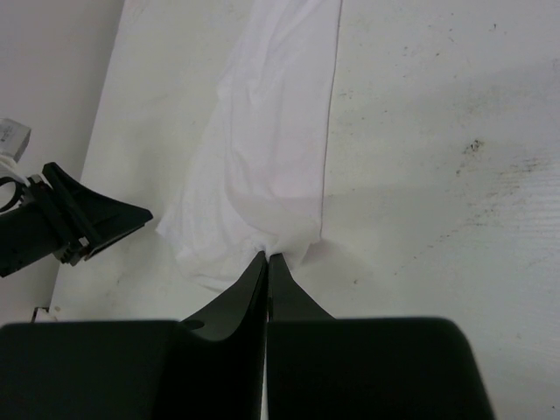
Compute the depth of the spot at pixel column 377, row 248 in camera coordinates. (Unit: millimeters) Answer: ~238 mm.
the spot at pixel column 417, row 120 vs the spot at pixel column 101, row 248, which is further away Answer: The spot at pixel column 101, row 248.
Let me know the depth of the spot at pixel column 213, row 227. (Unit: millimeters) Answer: ~364 mm.
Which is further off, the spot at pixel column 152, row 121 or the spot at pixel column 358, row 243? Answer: The spot at pixel column 152, row 121.
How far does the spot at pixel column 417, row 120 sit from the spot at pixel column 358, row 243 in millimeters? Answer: ~96 mm.
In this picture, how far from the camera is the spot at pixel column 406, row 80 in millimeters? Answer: ~250 mm.
